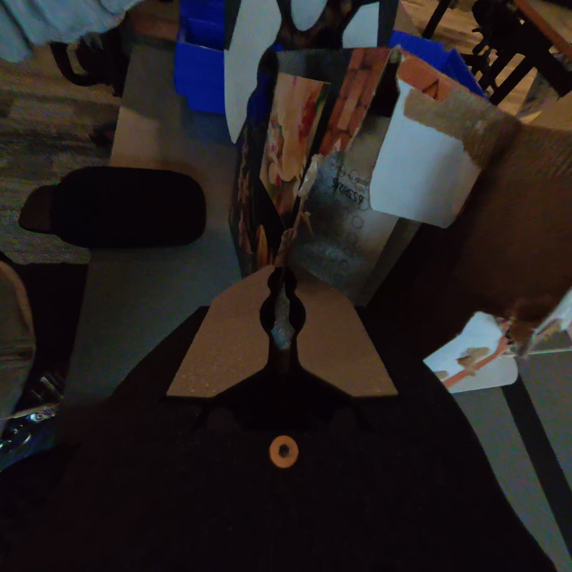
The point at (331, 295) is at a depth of 10.1 cm.
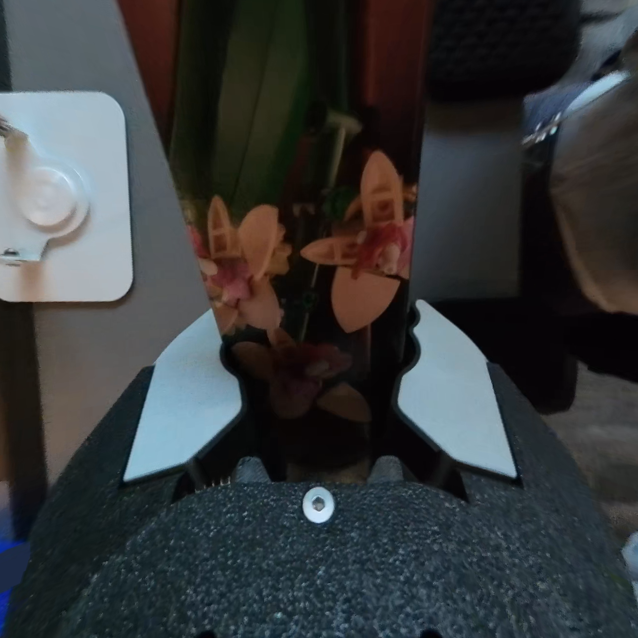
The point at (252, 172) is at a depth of 6.1 cm.
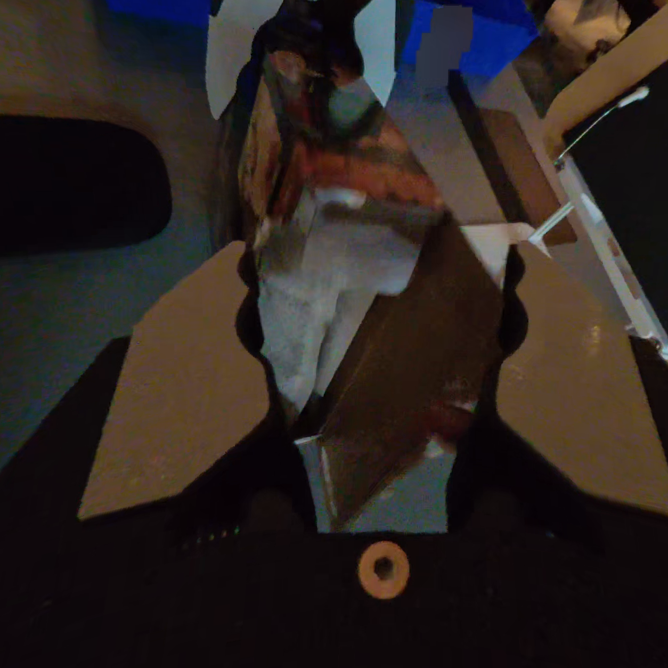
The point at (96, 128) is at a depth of 38.8 cm.
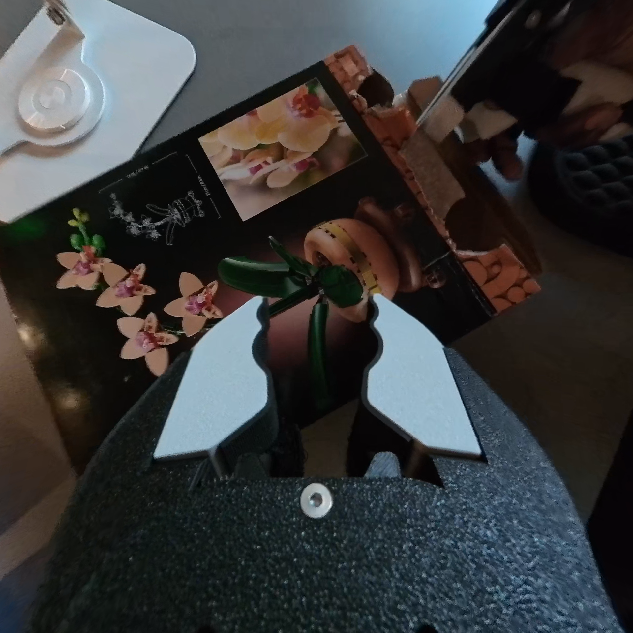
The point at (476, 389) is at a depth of 7.6 cm.
